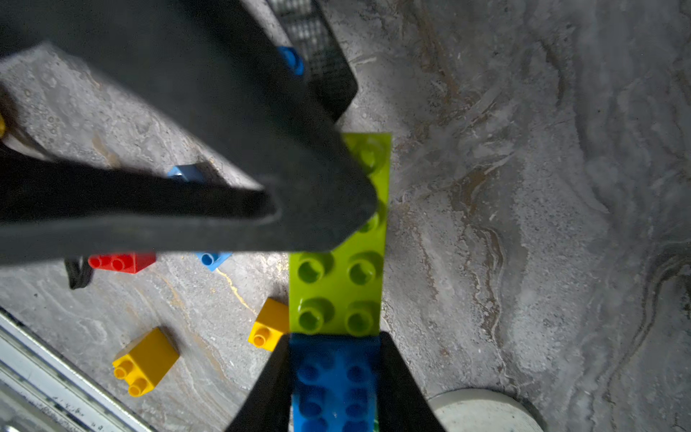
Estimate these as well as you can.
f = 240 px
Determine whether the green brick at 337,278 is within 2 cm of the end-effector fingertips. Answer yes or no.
No.
